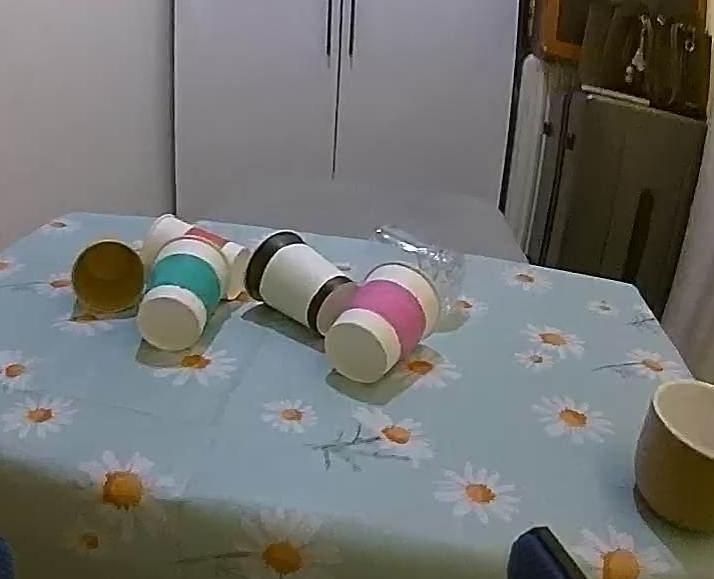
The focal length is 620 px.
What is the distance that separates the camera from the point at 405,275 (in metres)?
0.51

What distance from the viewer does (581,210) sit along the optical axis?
1.29m

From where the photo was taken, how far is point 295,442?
1.301ft

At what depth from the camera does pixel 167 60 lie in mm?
1776

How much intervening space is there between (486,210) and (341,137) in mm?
784

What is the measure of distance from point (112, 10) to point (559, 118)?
3.726ft

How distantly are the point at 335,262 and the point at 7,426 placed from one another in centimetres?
41.8

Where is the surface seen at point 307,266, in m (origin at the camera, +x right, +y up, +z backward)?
(-0.042, 0.020, -0.531)

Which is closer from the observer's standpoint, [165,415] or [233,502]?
[233,502]

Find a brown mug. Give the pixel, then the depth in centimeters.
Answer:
(710, 469), 31.3 centimeters

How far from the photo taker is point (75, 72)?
1278 millimetres

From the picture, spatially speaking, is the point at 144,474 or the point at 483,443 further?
the point at 483,443

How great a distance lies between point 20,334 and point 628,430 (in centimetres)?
52.5

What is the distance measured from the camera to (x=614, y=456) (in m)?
0.41

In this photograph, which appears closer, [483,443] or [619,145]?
[483,443]

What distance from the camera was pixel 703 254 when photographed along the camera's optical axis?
3.772ft

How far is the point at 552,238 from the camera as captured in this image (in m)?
1.38

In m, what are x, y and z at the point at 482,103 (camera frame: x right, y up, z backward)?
(0.373, 0.541, -1.708)
